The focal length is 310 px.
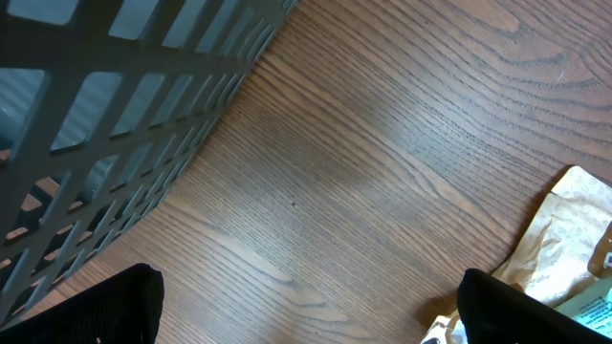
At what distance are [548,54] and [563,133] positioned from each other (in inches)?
2.41

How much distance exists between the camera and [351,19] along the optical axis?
24.1 cm

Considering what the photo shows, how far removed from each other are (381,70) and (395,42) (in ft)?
0.07

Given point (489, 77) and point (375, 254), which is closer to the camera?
point (489, 77)

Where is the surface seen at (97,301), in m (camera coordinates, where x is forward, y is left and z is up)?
(0.070, 0.048, -0.029)

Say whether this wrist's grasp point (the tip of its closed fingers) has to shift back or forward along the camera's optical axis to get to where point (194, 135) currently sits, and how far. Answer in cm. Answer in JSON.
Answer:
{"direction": "forward", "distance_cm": 13.1}

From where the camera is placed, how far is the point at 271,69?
259 millimetres

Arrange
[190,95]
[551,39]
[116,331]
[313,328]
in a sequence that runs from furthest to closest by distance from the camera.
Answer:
1. [313,328]
2. [551,39]
3. [190,95]
4. [116,331]

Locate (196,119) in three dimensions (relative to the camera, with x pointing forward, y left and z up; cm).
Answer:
(20.5, 7.3, 3.5)

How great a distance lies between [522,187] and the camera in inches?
9.93

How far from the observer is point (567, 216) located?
0.25 metres

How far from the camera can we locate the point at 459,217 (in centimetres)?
26.6

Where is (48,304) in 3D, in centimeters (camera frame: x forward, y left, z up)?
(36.2, 30.6, -15.5)

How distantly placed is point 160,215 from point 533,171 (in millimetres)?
338

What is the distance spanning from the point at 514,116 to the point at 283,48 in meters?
0.19

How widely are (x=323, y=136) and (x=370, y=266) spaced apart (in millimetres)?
129

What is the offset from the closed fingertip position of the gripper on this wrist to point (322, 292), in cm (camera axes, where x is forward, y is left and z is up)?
(20.8, -1.6, -8.4)

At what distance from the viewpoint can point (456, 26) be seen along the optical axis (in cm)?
23.1

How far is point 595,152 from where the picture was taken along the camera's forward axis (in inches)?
9.37

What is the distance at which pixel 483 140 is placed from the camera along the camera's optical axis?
0.25 meters

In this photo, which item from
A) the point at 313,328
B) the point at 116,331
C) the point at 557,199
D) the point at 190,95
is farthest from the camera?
the point at 313,328

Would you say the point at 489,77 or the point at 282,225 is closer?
the point at 489,77

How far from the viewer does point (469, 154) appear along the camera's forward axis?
25.2 centimetres

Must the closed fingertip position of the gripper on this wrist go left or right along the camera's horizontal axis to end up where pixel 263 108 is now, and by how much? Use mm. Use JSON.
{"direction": "left", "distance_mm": 37}

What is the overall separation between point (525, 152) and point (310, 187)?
17.7 centimetres

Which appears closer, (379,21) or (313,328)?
(379,21)

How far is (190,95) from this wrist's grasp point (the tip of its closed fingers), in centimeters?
11.9
